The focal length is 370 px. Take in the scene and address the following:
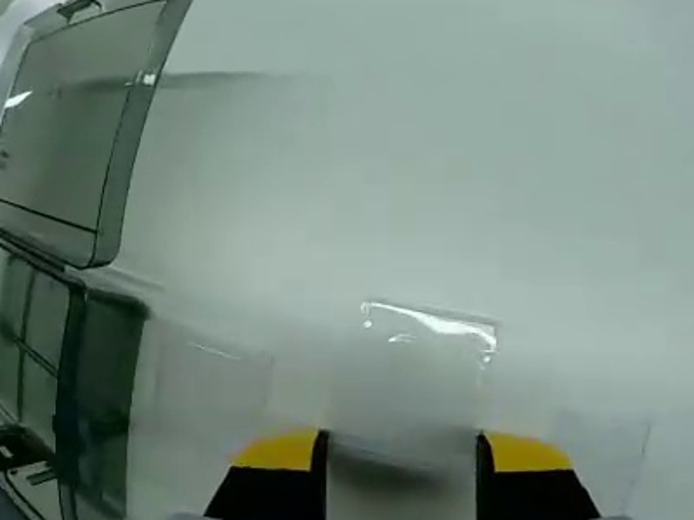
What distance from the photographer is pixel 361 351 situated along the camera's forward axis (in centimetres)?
12.7

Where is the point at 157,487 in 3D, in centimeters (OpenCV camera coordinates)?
(-9.0, 10.1, 12.6)

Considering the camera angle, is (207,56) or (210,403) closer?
(210,403)

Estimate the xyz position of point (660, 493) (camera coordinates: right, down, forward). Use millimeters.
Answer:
(139, 107, 93)

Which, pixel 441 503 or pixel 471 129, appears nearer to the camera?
pixel 441 503

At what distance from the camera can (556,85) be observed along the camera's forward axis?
139 mm

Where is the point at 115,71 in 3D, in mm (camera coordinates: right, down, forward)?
(-92, -73, 107)

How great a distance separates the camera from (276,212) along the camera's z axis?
14.2 cm

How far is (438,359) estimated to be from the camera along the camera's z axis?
12.3 centimetres

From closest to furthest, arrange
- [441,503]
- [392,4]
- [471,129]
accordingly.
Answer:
1. [441,503]
2. [471,129]
3. [392,4]

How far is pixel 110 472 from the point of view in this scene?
0.376ft

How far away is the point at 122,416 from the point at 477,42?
0.239 m

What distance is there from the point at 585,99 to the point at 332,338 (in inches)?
6.26

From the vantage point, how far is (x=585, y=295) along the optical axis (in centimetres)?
11.9

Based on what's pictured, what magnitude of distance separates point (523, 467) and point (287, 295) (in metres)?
0.098

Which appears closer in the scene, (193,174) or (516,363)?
(516,363)

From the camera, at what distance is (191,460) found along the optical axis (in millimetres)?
126

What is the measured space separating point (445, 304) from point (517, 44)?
137 mm

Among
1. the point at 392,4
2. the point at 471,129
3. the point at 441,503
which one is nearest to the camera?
the point at 441,503

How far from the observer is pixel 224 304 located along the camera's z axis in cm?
13.7

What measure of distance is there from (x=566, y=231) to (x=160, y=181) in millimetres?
179

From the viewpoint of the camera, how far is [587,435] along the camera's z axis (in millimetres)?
107
